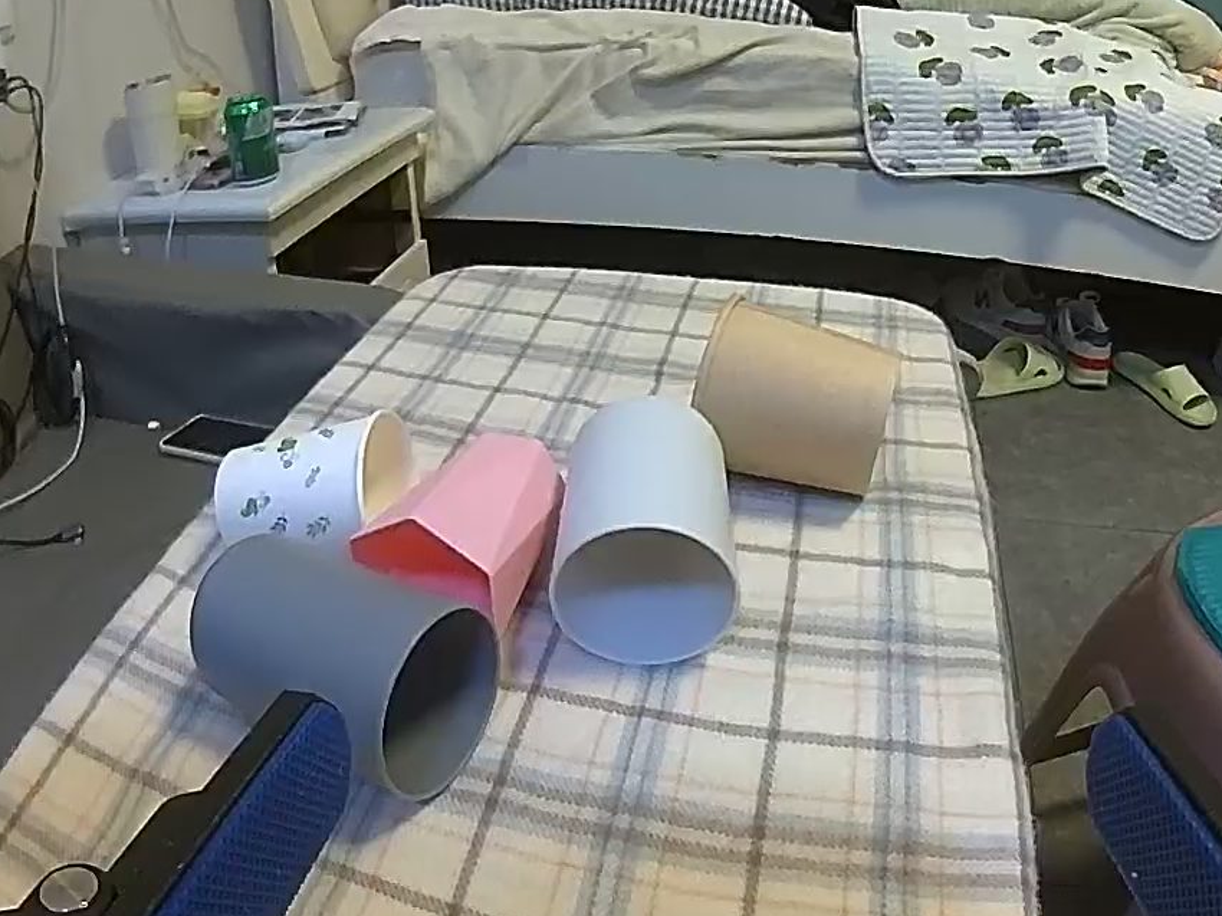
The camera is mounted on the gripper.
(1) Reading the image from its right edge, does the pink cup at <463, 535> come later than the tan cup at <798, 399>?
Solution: yes
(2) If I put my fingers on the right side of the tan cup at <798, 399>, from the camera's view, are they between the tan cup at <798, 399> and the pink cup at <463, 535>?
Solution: no
